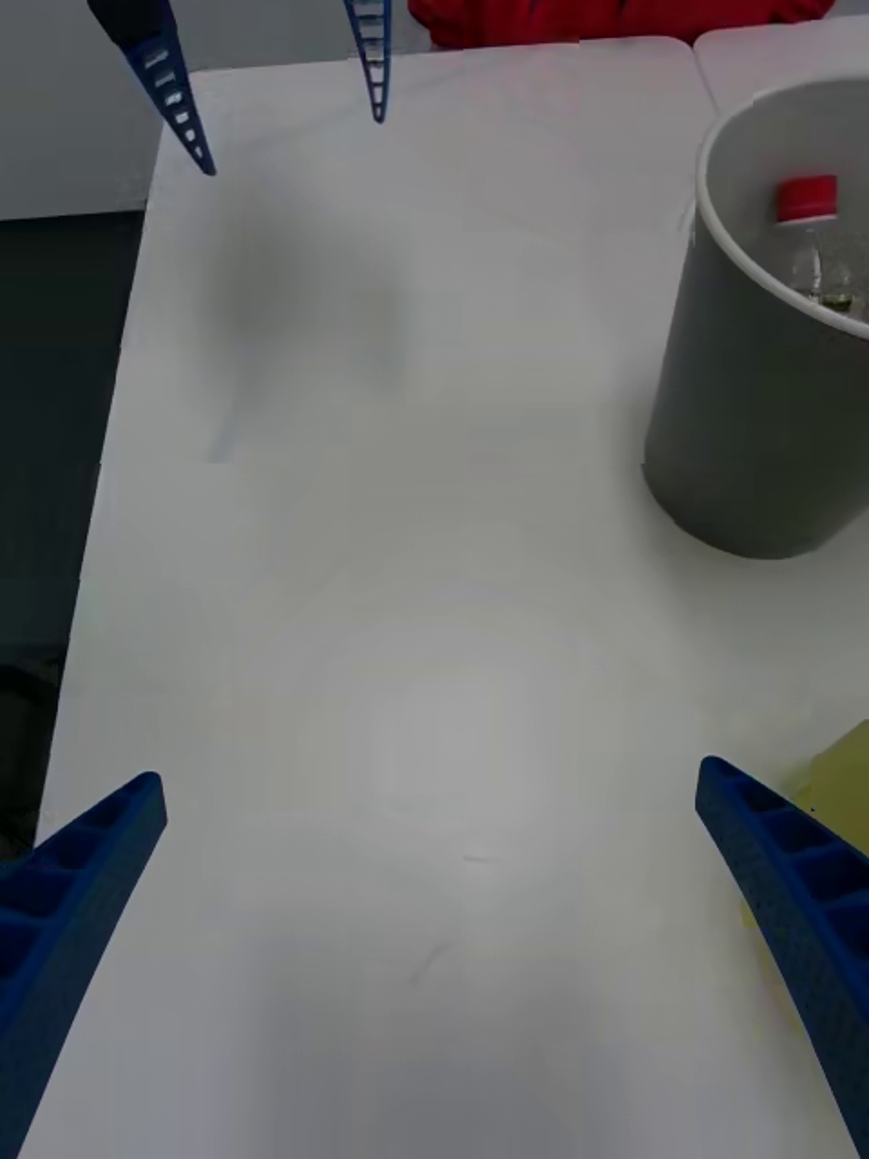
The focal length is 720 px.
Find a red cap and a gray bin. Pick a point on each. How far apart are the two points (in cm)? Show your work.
Red cap: at (797, 200), depth ≈ 42.0 cm
Gray bin: at (761, 417), depth ≈ 38.0 cm
Gap across the image ≈ 14.6 cm
Depth gap = 42.0 − 38.0 = 4.0 cm
Distance = √(gap across the image² + depth gap²) = √(14.6² + 4.0²) = 15.1 cm
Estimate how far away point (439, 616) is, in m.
0.495
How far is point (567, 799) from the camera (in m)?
0.437
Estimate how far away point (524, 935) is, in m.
0.404
